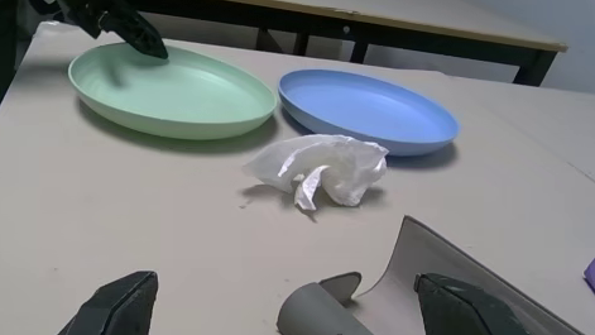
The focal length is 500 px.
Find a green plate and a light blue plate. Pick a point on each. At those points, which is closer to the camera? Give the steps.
Green plate: pixel (192, 96), depth ≈ 49.3 cm
Light blue plate: pixel (355, 105), depth ≈ 55.6 cm
Compare the depths: 49.3 < 55.6
Closer: green plate
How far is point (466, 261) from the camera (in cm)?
25.3
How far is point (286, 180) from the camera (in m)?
0.36
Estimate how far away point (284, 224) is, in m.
0.34
